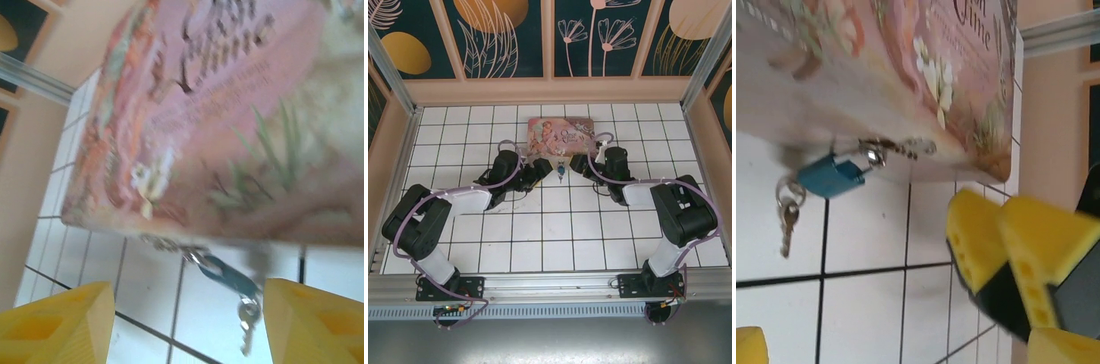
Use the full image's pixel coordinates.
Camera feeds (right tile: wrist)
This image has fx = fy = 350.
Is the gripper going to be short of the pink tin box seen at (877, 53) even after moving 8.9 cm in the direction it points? No.
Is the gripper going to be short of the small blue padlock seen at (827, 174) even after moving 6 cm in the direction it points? Yes.
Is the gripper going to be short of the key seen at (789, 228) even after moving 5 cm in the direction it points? Yes.
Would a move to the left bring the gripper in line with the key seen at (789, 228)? Yes.
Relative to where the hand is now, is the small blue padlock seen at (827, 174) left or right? Left.
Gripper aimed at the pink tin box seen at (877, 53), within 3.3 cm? No.
